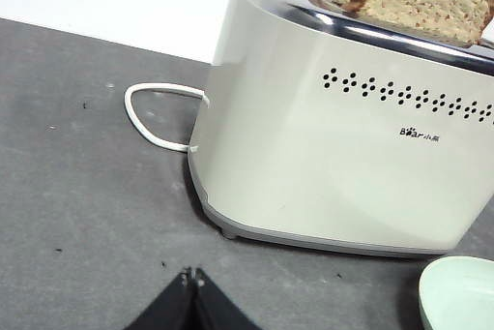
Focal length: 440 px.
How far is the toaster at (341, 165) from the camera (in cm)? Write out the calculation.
Actual span ~ 17.3 cm
Opposite edges: (319, 248), (381, 25)
Apparent span = sqrt((381 - 319)**2 + (248 - 25)**2) = 231 px
Distance from the camera = focal length * actual span / apparent span = 440 * 17.3 / 231 = 33.0 cm
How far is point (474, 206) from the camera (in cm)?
36.3
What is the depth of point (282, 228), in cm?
34.6
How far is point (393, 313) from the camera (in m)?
0.34
